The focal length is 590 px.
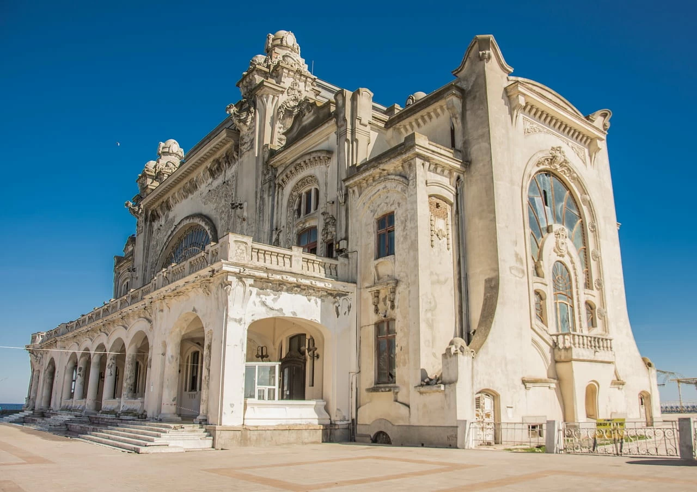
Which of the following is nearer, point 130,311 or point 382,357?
point 382,357

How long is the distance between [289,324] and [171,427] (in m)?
7.01

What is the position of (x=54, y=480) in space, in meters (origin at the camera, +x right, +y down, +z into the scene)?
(-5.29, 4.23, 10.66)

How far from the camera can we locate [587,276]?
84.5 ft

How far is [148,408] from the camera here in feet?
79.5

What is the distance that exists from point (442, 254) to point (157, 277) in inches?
494

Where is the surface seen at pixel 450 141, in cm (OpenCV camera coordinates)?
(404, -417, 2359)

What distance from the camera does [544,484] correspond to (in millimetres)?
9906

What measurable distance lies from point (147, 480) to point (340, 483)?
3.53 m

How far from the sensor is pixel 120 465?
13.4 metres

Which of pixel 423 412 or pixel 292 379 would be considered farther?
pixel 292 379

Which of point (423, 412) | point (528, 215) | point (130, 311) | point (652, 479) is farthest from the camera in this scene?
point (130, 311)

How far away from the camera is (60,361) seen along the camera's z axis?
1567 inches

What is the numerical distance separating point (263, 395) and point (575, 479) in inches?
474

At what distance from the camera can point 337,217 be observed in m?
24.5

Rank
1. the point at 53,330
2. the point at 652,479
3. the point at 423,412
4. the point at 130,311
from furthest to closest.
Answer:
the point at 53,330, the point at 130,311, the point at 423,412, the point at 652,479

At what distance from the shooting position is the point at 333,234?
24797 millimetres

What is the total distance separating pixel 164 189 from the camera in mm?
42781

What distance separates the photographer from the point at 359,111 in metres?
25.1

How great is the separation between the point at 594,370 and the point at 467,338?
5203mm

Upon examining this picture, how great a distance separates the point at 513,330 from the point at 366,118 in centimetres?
1082

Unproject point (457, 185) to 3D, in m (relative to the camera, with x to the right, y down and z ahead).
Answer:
(4.12, -2.27, 22.36)

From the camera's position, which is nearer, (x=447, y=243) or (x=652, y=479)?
(x=652, y=479)
